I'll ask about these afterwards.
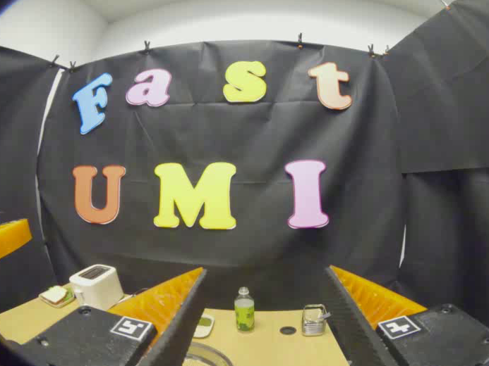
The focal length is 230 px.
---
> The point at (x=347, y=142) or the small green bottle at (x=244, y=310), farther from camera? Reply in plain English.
It would be the point at (x=347, y=142).
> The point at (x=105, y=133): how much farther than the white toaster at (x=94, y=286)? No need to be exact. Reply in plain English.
Something like 29cm.
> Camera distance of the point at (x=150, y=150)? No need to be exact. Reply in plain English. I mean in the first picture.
Depth: 95cm.
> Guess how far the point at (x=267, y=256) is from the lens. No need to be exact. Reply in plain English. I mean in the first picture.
Approximately 87cm.
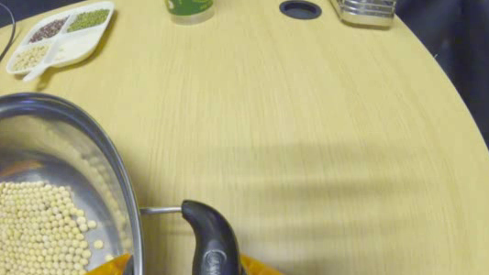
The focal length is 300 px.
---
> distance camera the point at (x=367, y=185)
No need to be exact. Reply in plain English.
The camera is 21cm from the point at (x=367, y=185).
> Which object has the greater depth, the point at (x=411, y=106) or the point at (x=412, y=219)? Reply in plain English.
The point at (x=411, y=106) is farther.
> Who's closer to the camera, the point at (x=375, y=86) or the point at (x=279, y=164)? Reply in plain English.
Closer: the point at (x=279, y=164)
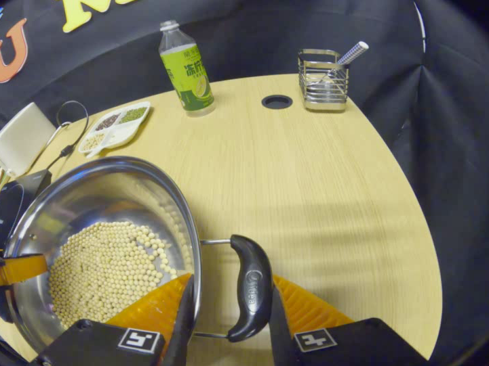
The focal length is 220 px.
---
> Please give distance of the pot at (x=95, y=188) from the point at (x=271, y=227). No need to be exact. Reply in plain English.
Approximately 21cm.
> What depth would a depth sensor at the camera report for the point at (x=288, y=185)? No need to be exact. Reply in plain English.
It's about 25cm away.
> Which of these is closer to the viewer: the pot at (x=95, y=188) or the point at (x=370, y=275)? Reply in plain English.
That's the point at (x=370, y=275).
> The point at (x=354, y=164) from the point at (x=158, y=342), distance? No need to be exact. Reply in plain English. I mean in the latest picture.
roughly 28cm
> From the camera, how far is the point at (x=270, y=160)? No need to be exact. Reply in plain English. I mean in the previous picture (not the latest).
It's 23cm away.
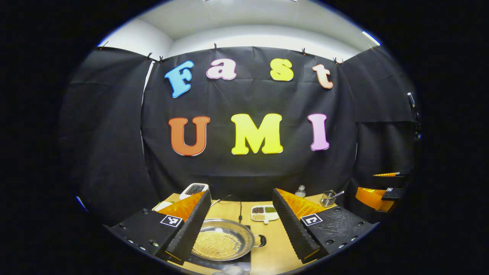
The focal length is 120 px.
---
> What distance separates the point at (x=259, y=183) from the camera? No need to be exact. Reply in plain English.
The depth is 84cm.
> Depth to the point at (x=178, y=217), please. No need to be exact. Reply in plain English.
7cm.
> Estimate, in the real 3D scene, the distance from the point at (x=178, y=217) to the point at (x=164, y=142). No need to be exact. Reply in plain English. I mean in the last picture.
Straight line: 92cm.
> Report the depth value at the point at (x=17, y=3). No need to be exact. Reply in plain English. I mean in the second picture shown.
47cm from the camera.
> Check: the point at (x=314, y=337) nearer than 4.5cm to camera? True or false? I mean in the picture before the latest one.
false
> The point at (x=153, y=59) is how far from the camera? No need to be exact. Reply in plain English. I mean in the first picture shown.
About 97cm.
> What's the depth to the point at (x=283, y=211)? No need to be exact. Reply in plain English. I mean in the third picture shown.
Its depth is about 23cm.
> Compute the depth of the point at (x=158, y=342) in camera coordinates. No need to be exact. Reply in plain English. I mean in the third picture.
That's 5cm.
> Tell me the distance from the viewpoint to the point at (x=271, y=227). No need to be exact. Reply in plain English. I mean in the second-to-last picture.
The camera is 22cm from the point at (x=271, y=227).
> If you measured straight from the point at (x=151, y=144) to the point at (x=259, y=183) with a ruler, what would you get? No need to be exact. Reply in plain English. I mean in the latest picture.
About 91cm apart.
